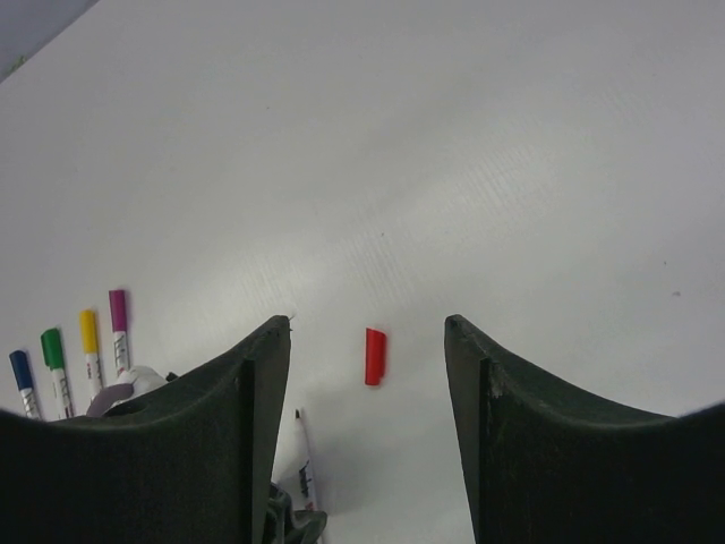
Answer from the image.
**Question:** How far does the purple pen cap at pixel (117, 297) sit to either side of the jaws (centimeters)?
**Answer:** 23.6 cm to the left

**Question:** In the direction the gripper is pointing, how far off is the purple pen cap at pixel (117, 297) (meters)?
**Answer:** 0.165 m

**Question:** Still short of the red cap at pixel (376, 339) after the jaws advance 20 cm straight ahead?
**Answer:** no

